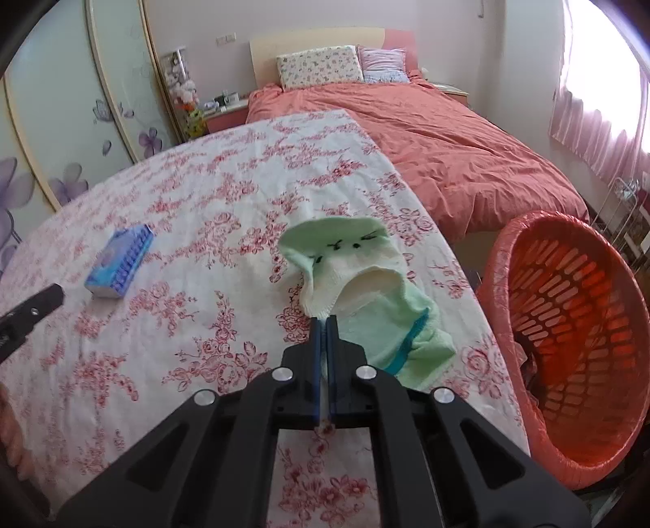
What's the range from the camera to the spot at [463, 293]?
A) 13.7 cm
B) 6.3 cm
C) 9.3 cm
A
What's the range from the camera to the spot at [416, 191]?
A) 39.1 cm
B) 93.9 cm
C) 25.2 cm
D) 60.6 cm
D
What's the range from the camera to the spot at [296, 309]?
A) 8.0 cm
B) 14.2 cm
B
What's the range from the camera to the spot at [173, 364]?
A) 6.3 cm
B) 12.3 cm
B
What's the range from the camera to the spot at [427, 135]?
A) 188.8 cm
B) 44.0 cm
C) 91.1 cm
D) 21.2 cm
C
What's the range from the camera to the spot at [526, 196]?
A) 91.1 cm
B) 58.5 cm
B
